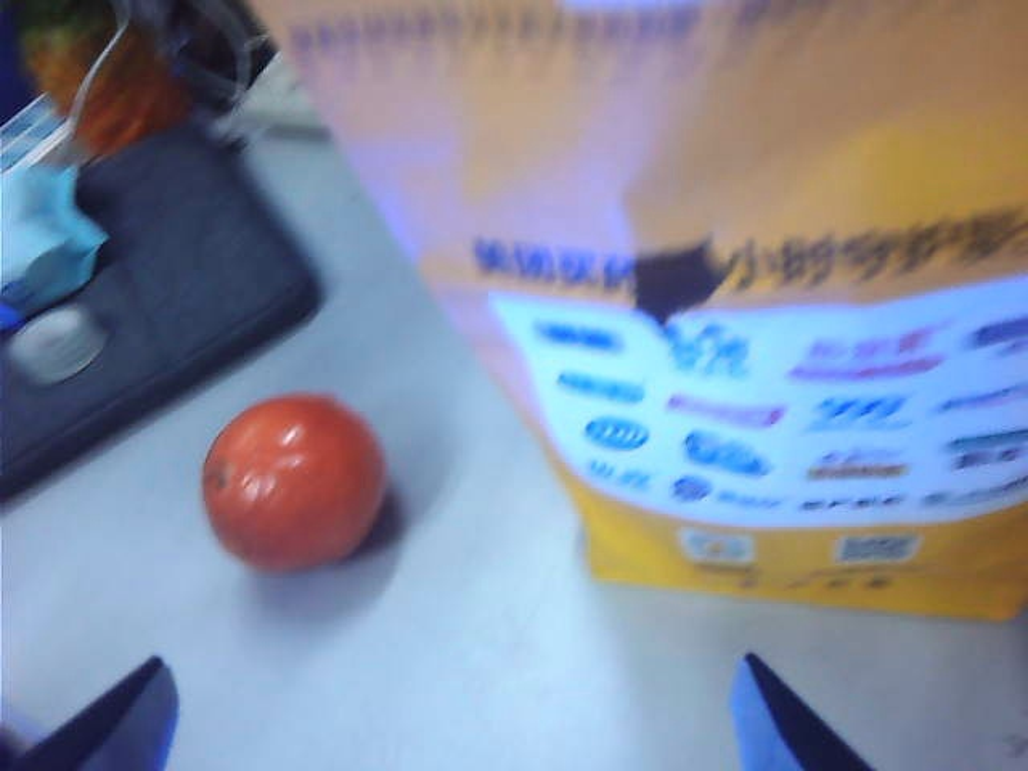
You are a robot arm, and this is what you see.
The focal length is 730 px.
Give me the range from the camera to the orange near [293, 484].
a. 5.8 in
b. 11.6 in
b.
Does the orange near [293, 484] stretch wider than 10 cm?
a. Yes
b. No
b.
